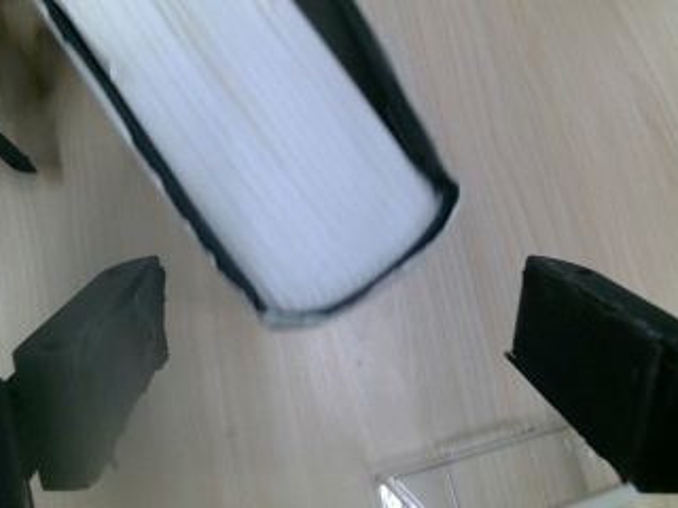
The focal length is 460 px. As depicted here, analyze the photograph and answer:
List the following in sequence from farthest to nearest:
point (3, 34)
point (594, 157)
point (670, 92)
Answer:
point (670, 92)
point (594, 157)
point (3, 34)

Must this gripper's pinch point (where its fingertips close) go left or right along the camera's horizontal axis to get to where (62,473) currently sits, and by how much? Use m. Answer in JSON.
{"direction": "left", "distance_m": 0.037}

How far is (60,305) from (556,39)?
1.257ft

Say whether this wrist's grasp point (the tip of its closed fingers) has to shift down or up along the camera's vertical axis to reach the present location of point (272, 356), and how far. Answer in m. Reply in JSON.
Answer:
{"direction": "down", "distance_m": 0.054}

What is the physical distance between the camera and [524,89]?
1.107 feet

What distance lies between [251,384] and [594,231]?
0.250 metres

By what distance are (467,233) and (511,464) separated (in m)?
0.144

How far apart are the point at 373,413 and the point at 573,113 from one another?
25.2 cm

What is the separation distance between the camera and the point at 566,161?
33.4 cm

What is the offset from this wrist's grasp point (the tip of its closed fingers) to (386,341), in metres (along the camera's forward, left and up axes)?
(0.173, -0.030, -0.047)

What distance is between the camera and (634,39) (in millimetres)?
364

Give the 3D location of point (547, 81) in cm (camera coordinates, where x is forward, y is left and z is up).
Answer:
(34.2, -14.8, 12.4)

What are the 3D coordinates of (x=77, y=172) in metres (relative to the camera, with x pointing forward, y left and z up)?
(0.267, 0.160, 0.050)

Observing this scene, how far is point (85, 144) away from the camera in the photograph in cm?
27.1

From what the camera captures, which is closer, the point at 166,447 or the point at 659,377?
the point at 659,377

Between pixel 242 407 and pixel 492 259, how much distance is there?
183mm

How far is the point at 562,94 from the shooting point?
0.343 metres

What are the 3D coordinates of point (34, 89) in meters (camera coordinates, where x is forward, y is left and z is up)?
(0.270, 0.190, 0.103)

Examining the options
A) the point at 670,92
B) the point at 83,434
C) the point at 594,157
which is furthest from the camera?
the point at 670,92

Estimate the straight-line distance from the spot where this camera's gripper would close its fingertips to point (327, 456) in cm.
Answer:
19.0

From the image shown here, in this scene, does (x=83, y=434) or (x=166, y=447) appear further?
(x=166, y=447)

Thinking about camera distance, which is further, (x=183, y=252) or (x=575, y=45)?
(x=575, y=45)

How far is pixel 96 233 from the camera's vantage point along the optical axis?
26.3 cm

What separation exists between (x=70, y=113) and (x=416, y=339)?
0.257 meters

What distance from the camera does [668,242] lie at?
33.8 centimetres

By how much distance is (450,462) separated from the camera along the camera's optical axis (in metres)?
0.280

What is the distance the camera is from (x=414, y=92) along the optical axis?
32.0cm
